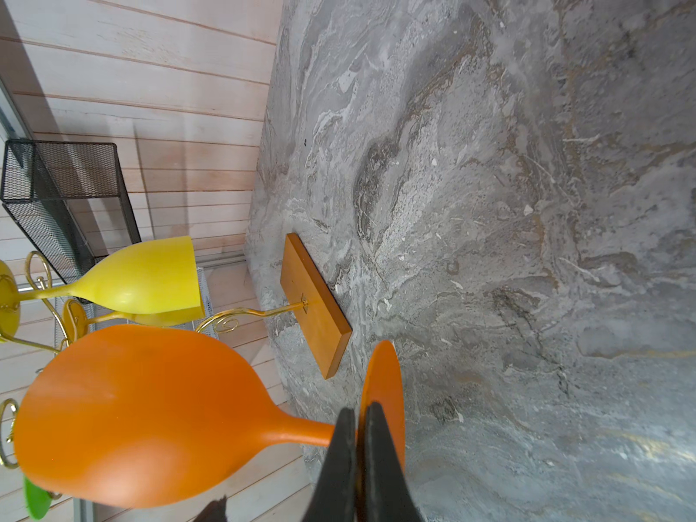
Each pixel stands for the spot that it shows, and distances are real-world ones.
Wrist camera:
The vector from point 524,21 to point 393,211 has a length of 0.170 m.
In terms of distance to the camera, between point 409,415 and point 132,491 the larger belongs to point 409,415.
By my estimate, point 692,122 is 0.125 m from the camera.
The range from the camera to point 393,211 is 0.306 m.
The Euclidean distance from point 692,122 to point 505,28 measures 0.114 m.
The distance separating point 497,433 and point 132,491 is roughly 0.246 m.
